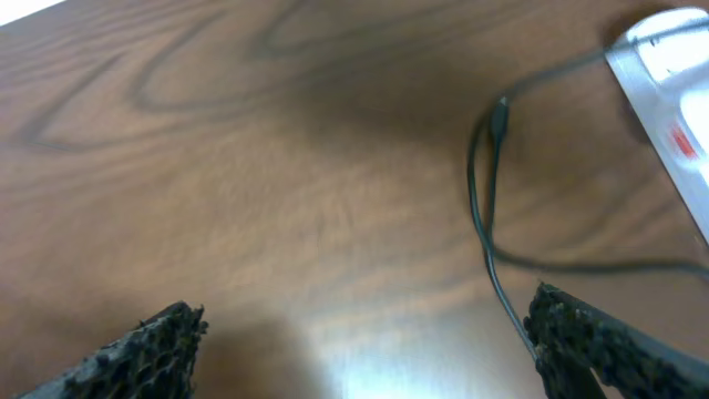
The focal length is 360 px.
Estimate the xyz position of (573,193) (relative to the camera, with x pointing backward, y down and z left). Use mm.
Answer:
(-264, -3, -165)

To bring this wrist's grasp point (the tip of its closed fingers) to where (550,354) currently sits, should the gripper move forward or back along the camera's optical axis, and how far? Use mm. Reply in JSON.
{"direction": "back", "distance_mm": 20}

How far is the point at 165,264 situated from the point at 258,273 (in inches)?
2.96

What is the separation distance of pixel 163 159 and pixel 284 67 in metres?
0.122

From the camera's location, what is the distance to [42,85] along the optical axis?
0.302 meters

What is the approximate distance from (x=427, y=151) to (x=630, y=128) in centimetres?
15.2

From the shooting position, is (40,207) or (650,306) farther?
(40,207)

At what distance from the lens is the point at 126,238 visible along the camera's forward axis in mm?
284

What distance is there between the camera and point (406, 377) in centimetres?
26.1

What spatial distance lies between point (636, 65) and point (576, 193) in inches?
3.80

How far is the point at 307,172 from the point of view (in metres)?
0.279

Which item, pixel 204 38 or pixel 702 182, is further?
pixel 204 38

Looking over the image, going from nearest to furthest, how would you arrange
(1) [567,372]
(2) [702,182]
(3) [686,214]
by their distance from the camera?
(1) [567,372] < (2) [702,182] < (3) [686,214]

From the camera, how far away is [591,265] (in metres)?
0.259

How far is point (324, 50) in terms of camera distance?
28.8 cm

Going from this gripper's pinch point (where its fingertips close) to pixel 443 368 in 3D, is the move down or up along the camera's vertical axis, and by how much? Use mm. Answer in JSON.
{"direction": "down", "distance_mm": 89}

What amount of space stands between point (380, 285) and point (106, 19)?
0.320 metres

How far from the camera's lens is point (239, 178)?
0.282 meters

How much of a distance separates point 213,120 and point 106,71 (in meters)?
0.105

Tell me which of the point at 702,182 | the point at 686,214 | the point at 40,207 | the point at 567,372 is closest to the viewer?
the point at 567,372

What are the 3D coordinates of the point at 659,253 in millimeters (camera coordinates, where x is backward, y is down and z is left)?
(-256, 40, -222)

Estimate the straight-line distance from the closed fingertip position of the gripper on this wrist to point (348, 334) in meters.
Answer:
0.184

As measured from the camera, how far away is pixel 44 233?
28.9cm

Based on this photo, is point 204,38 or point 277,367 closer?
point 277,367

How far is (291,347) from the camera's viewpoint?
0.879ft

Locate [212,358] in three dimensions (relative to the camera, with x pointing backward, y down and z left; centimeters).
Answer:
(-27.1, 12.2, 10.5)

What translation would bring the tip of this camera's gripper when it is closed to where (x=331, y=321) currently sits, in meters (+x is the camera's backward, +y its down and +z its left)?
(-0.173, 0.058, 0.014)
